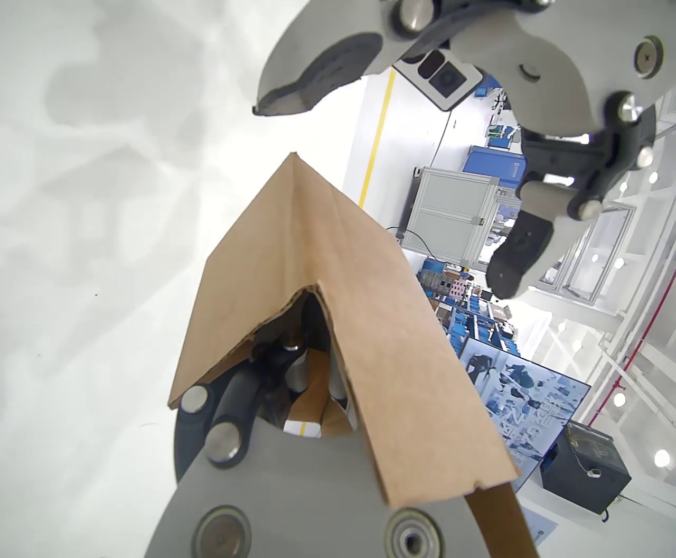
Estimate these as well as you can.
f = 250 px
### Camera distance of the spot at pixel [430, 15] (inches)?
approximately 2.5 inches

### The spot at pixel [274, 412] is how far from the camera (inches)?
approximately 3.1 inches

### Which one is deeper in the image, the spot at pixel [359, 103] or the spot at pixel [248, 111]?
the spot at pixel [359, 103]

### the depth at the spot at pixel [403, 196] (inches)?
approximately 113.4 inches

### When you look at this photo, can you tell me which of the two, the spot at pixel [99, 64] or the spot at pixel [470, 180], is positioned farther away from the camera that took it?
the spot at pixel [470, 180]

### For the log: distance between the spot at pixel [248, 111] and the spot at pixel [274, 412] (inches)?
approximately 10.5 inches

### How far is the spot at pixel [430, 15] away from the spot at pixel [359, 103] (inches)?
approximately 14.5 inches

